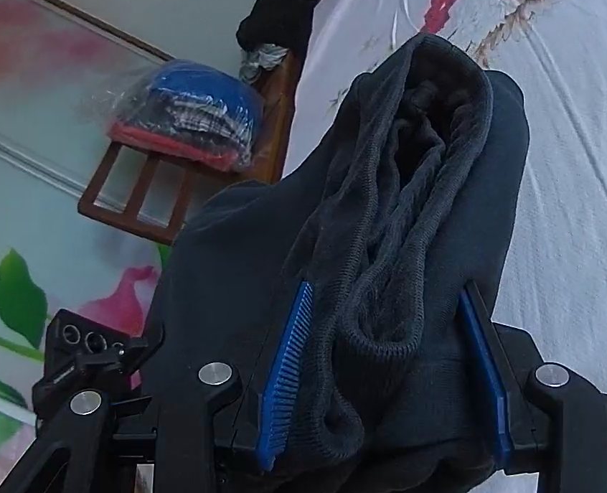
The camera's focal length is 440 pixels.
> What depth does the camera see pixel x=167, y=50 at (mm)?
2009 millimetres
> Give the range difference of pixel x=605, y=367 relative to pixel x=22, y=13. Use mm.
-1490 millimetres
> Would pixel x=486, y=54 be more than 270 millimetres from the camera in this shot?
yep
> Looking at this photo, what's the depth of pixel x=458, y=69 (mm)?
131 millimetres
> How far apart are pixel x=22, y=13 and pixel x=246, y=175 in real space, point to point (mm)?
1585 millimetres
